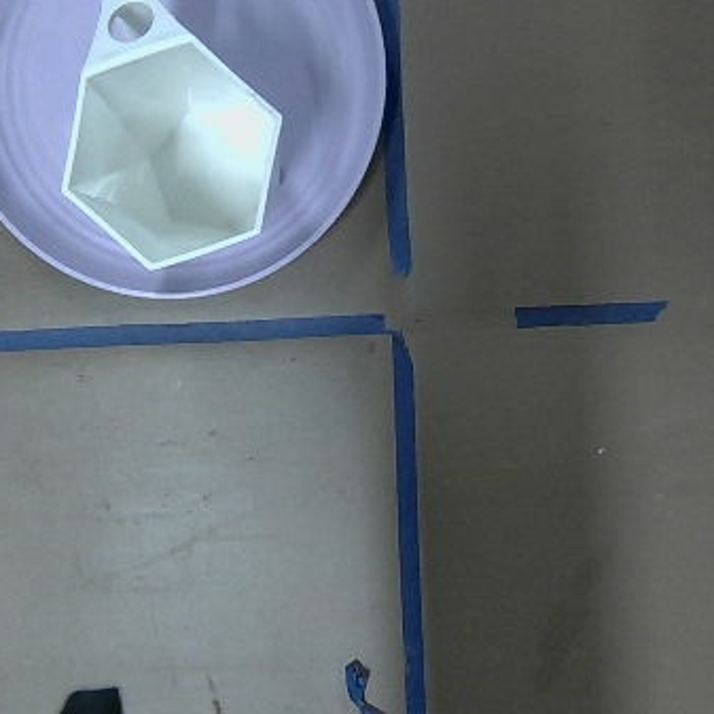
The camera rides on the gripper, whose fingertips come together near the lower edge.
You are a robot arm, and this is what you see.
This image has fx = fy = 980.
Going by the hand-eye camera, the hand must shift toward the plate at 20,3 up.
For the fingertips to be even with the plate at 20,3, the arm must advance 31.3cm.
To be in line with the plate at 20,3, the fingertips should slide 16.6cm left.
